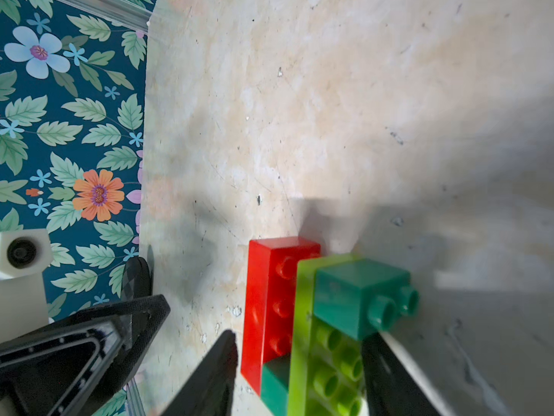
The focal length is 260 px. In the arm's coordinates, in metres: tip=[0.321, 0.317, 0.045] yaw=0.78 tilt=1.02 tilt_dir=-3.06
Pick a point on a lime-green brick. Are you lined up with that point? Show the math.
Lime-green brick: at (326, 371)
Spot straight below the gripper: (298, 341)
Gap right in the image ~ 0.008 m
Gap up in the image ~ -0.009 m
Image right, in the arm's axes = (cos(yaw), sin(yaw)) = (cos(0.78), sin(0.78)) = (0.711, 0.703)
Image up, in the arm's axes = (-sin(yaw), cos(yaw)) = (-0.703, 0.711)
Move = gap right * image right + gap up * image up = 0.008 * (0.711, 0.703) + (-0.009) * (-0.703, 0.711) = (0.012, -0.001) m
New position = tip + move = (0.321, 0.317) + (0.012, -0.001) = (0.333, 0.316) m
Length of the move = sqrt(0.012**2 + (-0.001)**2) = 0.012 m
Lined up (within 0.02 m)? 0.012 < 0.02, so yes
